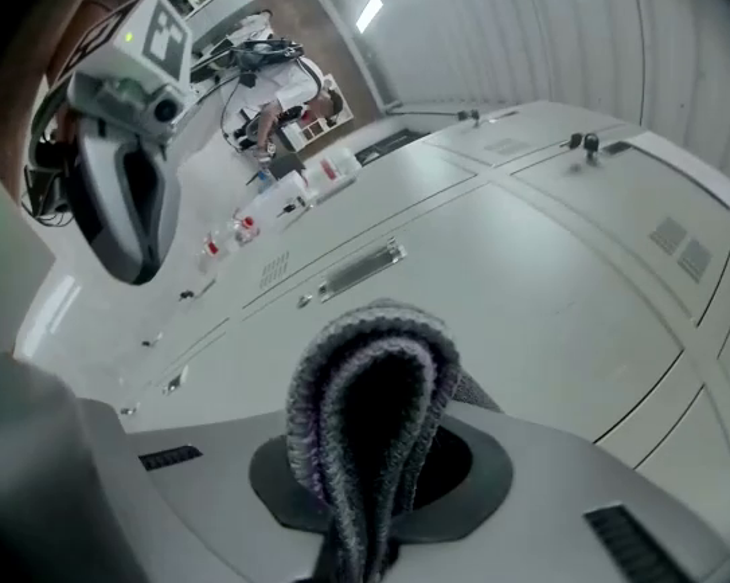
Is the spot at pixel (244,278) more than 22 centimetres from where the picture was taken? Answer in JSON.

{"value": true}

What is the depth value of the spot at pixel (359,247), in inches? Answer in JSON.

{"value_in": 10.1}

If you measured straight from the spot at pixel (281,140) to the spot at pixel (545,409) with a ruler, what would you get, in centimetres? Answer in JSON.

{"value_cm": 517.2}

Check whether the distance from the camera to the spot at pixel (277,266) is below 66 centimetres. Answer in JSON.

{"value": true}

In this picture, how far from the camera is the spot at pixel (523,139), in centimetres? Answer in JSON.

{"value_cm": 24.5}

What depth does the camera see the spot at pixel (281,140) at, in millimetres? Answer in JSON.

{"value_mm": 3619}

